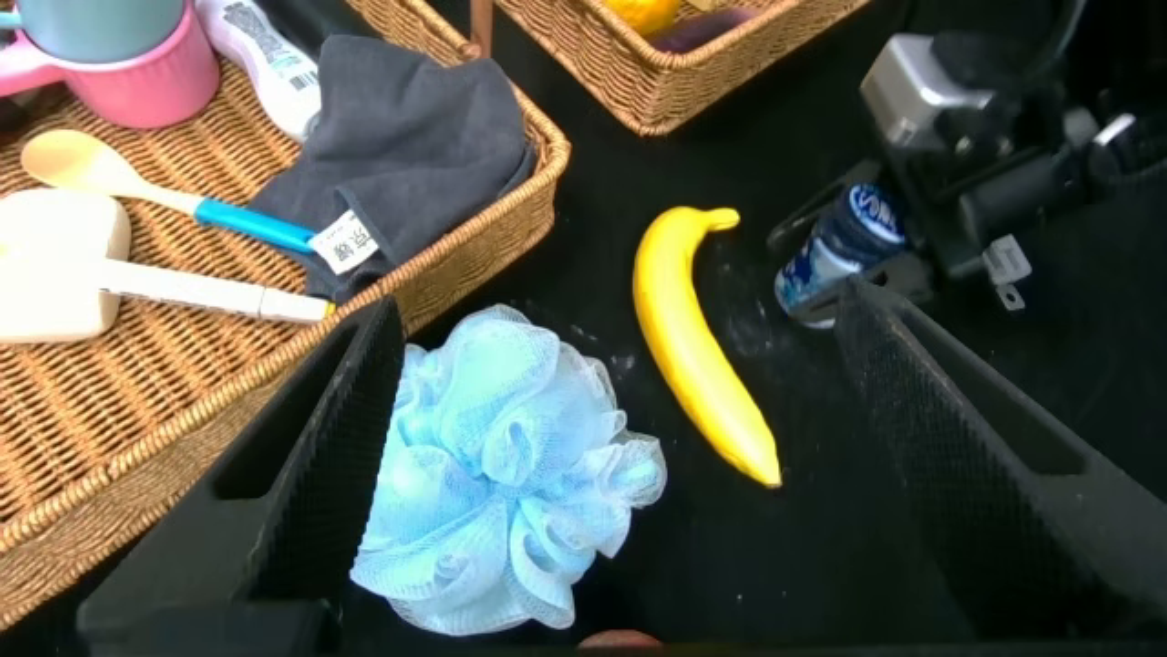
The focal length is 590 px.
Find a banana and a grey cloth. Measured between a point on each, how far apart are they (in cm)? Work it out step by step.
Banana: pixel (712, 393), depth: about 32.9 cm
Grey cloth: pixel (414, 154), depth: about 34.0 cm
Difference in the image plane: about 21.7 cm
Depth difference = 34.0 - 32.9 = 1.1 cm
Distance = sqrt(difference in the image plane^2 + depth difference^2) = sqrt(21.7^2 + 1.1^2) = 21.7 cm
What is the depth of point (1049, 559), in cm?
6.8
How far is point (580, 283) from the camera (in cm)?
37.8
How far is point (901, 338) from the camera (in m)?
0.098
